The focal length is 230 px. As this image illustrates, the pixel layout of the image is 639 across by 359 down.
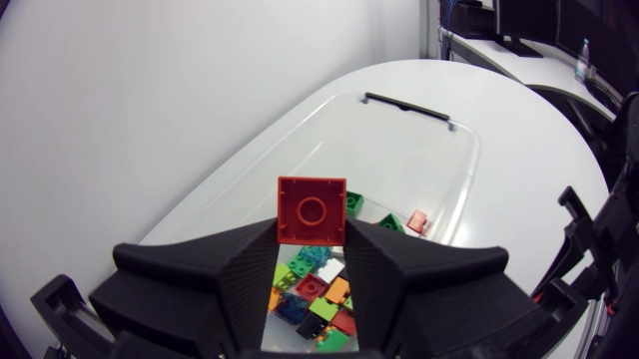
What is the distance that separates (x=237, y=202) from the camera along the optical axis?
20.7 centimetres

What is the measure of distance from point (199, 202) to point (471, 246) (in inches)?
20.12

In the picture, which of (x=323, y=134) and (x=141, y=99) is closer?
(x=323, y=134)

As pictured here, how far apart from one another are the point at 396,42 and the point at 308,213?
1147 millimetres

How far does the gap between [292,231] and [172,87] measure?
15.89 inches

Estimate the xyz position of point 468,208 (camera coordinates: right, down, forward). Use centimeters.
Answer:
(26.4, 7.7, 30.4)

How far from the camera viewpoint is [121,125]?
302mm

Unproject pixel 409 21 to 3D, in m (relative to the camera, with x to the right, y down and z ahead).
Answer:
(0.555, -0.787, 0.993)

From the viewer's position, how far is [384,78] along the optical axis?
644 mm

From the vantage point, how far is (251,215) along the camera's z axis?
0.22 m

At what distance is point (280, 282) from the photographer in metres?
0.26

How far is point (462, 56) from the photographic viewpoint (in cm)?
95.9

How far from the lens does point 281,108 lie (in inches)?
23.74

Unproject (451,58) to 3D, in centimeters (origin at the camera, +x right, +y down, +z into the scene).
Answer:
(87.5, -64.5, 109.2)

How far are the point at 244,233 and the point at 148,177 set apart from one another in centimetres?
43.9

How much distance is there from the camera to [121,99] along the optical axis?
28.5 centimetres

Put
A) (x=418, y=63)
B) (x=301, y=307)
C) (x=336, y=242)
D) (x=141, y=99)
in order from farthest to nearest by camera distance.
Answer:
(x=418, y=63), (x=141, y=99), (x=301, y=307), (x=336, y=242)

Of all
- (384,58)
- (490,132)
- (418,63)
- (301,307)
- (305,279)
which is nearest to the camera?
(301,307)

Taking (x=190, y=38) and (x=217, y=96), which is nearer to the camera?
(x=190, y=38)

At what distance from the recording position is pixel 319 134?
26.7 cm

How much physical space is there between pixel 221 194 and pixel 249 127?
37.6 cm

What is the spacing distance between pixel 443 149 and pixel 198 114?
44.3 centimetres
